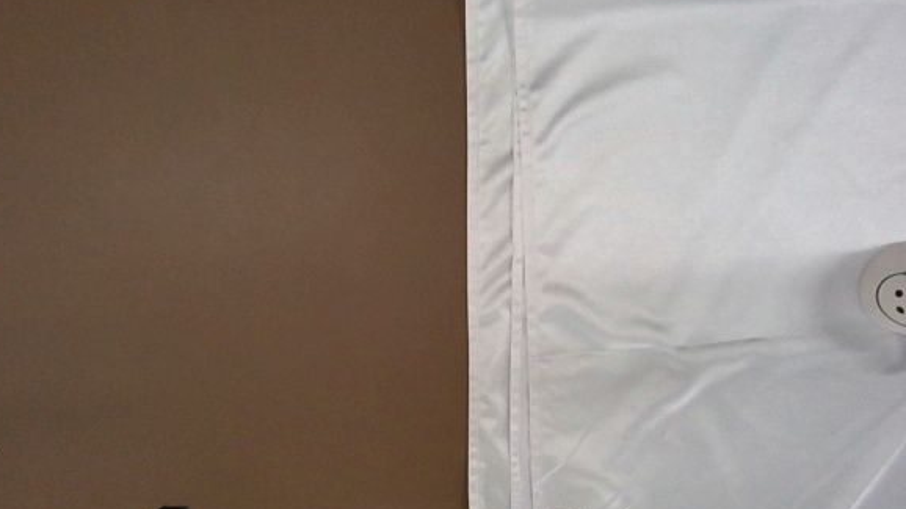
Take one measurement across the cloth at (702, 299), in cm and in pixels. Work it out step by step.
Real span: about 37.3 cm
Edges: (469, 299), (855, 299)
Span in pixels = 855 - 469 = 386 px
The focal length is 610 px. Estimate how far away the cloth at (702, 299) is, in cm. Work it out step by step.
Distance from the camera = focal length * real span / span in pixels = 610 * 37.3 / 386 = 58.9 cm
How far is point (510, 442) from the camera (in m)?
0.615
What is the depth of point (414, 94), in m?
0.574
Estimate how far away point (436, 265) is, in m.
0.597
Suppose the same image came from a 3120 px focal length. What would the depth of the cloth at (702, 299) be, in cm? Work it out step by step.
Distance from the camera = focal length * real span / span in pixels = 3120 * 37.3 / 386 = 301.5 cm
